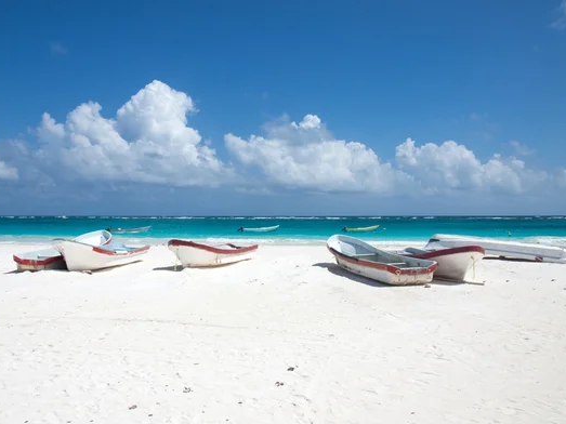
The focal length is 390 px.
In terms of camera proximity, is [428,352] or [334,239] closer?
[428,352]

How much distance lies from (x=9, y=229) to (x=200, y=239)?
3363 cm

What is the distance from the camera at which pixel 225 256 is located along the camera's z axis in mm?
15339

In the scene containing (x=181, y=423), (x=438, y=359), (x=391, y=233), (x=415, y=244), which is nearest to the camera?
(x=181, y=423)

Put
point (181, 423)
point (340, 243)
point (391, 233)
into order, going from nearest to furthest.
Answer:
point (181, 423)
point (340, 243)
point (391, 233)

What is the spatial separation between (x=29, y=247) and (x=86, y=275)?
1556 centimetres

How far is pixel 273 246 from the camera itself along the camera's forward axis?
26305 millimetres

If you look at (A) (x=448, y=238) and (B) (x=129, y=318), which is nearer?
(B) (x=129, y=318)

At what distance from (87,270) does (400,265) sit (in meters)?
11.3

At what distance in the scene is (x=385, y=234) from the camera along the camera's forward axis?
4575cm

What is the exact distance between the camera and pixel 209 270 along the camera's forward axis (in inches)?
556

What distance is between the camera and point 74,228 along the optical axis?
186ft

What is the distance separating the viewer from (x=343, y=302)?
32.2ft

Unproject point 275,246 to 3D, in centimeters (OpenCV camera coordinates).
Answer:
(-52, 233, 2632)

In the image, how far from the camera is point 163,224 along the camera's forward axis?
246 feet

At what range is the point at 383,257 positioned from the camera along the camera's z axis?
14.4 metres

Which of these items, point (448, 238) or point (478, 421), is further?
point (448, 238)

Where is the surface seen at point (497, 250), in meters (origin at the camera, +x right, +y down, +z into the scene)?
(10.04, 1.81, 18.28)

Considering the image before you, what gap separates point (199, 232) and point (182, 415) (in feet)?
149

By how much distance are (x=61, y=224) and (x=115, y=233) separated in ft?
122

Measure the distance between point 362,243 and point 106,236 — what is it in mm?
11757

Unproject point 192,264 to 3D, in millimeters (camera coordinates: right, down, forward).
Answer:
(-3463, 2006, 14714)

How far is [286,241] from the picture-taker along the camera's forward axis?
100.0ft
